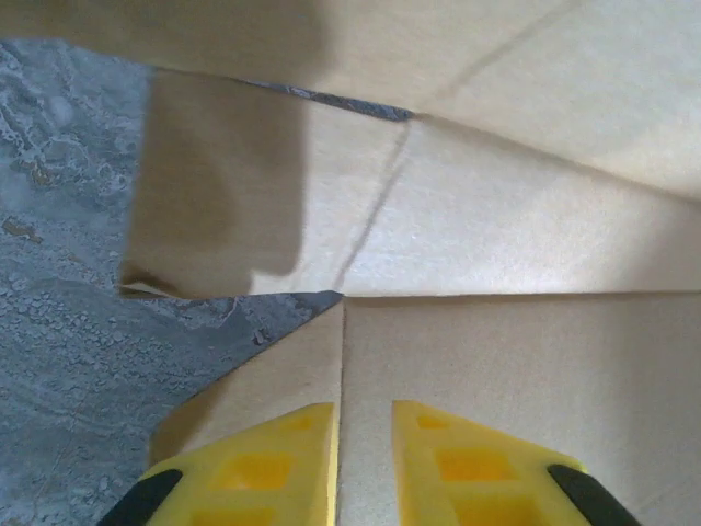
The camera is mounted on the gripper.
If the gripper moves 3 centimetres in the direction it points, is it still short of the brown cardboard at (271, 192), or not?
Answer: No
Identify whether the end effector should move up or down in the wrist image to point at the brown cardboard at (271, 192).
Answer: up
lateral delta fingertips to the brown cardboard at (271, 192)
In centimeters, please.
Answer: left by 1.8
